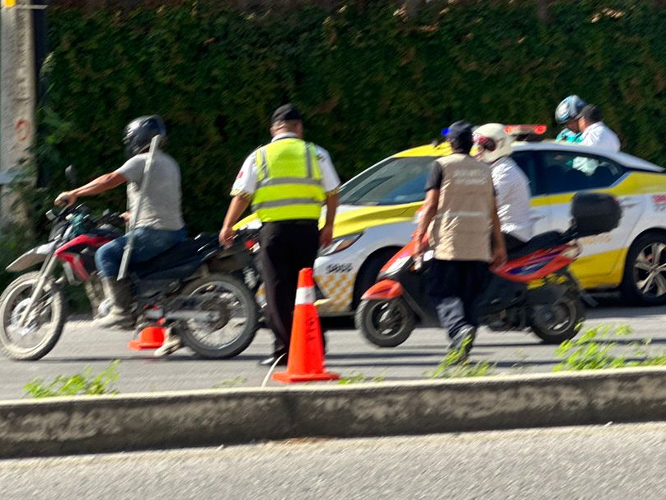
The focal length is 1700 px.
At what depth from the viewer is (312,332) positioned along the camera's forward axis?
1020cm

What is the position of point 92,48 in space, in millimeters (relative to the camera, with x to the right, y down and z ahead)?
(-2647, -2222, 18745)

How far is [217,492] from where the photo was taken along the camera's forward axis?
790 cm

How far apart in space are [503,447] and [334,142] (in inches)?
431

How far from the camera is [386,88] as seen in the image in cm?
1934

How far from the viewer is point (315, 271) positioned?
13.5 meters

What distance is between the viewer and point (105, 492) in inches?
312

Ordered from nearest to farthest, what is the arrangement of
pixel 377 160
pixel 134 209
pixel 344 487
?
pixel 344 487 → pixel 134 209 → pixel 377 160

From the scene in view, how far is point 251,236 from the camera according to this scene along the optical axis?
481 inches

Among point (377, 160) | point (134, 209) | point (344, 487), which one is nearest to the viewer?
point (344, 487)

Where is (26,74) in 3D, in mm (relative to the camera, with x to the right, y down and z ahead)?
(-3010, -1724, 16753)

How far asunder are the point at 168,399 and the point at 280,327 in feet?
8.44

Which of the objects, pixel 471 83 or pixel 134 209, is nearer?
pixel 134 209

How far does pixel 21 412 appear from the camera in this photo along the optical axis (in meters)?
8.67

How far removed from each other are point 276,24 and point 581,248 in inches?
235

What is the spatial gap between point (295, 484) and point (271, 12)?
1170 cm

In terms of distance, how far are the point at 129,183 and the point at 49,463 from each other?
4.08m

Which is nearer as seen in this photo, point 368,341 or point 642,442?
point 642,442

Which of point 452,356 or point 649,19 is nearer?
point 452,356

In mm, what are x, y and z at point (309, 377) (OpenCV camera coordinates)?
(-139, 755, 10105)

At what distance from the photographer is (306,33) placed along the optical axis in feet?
62.8

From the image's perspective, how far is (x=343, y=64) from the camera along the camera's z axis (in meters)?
19.2

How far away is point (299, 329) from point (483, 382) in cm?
148
